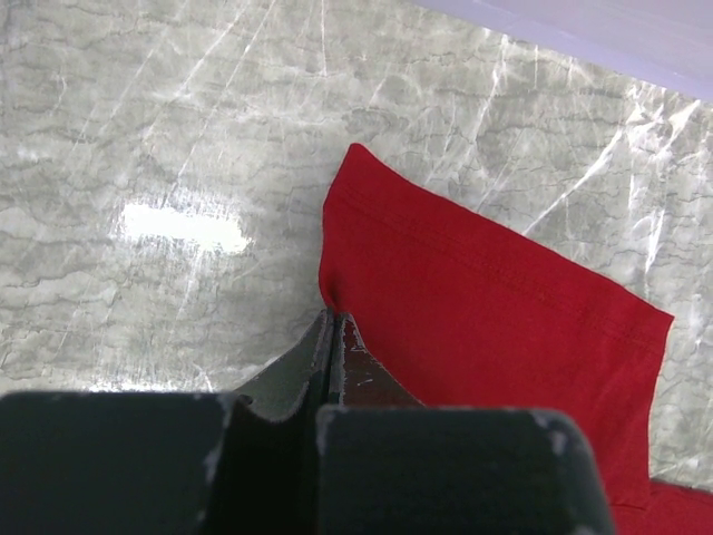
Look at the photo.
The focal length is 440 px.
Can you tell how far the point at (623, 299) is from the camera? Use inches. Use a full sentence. The camera is separated from the point at (623, 299) by 8.5 inches.
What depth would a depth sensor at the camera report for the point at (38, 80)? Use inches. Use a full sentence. In camera coordinates, the point at (38, 80) has a depth of 6.5 inches.
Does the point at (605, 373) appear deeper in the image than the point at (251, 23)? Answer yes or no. yes
